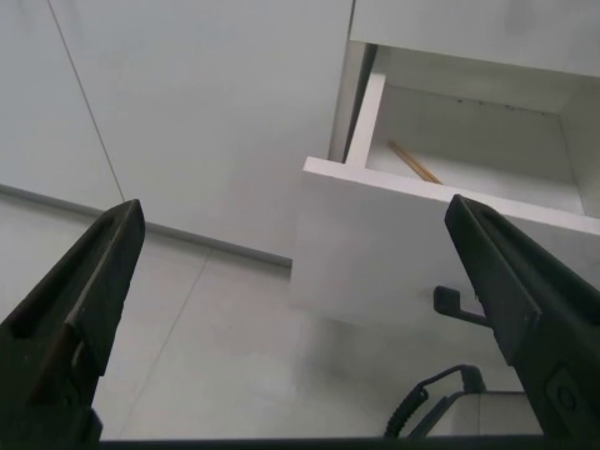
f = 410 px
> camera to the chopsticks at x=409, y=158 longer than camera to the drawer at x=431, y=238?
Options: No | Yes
Yes
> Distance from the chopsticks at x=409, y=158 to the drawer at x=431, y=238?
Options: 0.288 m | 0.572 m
0.288 m
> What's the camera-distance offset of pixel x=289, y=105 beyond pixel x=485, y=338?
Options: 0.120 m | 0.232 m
0.120 m
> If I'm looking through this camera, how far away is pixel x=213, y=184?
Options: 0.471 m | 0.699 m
0.699 m
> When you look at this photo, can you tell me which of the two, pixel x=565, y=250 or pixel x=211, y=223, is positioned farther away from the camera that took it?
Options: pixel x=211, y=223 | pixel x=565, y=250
pixel x=211, y=223
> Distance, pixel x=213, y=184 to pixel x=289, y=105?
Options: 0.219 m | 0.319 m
0.219 m
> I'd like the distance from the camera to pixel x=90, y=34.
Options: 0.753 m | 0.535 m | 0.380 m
0.535 m
